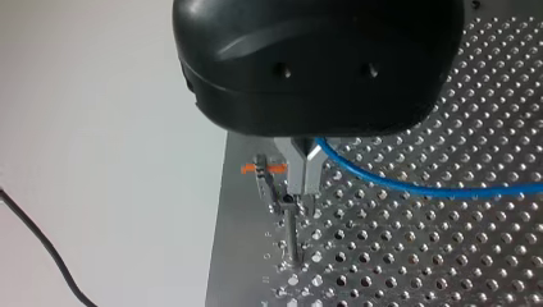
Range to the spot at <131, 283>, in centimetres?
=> Roughly 33.8 centimetres
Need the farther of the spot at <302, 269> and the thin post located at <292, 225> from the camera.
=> The spot at <302, 269>
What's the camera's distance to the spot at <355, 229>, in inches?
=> Roughly 13.5 inches
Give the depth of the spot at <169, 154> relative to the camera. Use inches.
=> Roughly 16.0 inches
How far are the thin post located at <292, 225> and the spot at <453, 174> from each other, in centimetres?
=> Roughly 18.6 centimetres
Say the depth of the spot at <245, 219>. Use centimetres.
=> Roughly 35.7 centimetres
